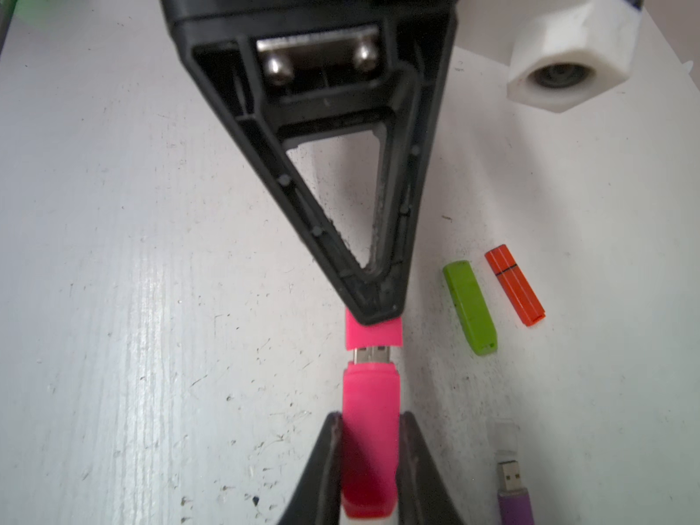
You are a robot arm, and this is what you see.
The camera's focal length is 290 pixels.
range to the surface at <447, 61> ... 7.2 cm
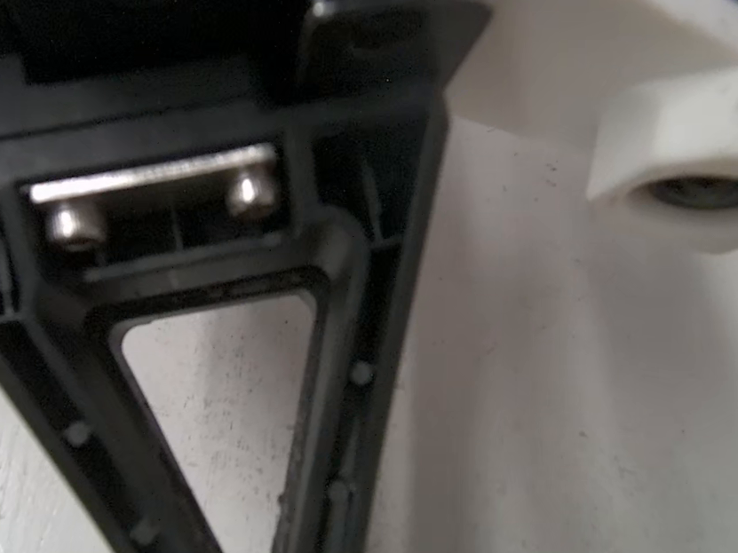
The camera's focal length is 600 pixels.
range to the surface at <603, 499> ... 20.0 cm
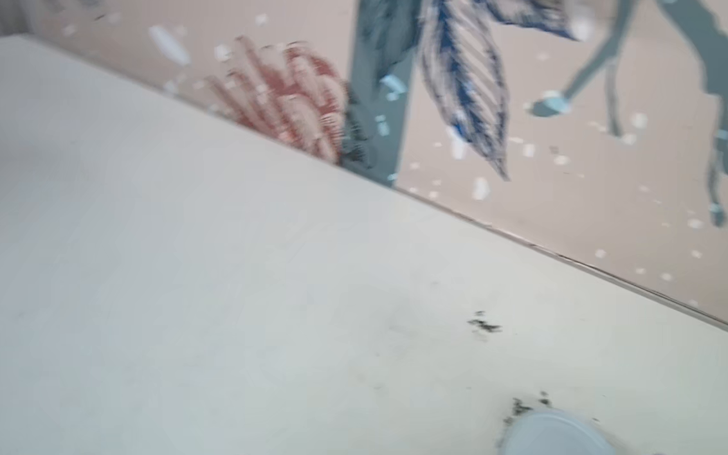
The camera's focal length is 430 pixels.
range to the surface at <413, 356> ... 35.3 cm
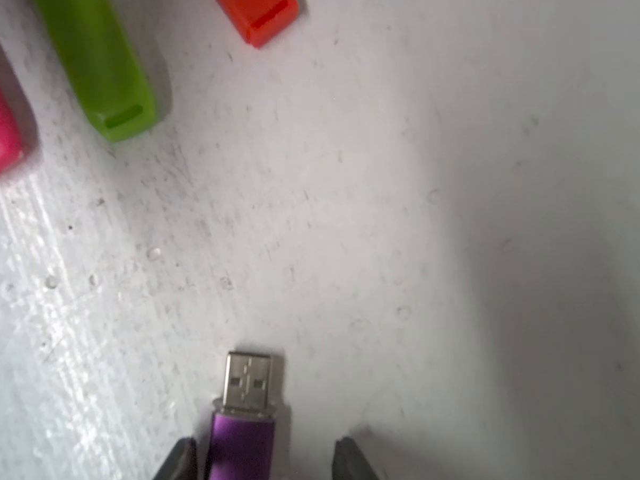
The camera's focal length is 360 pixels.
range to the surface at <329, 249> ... 10.2 cm
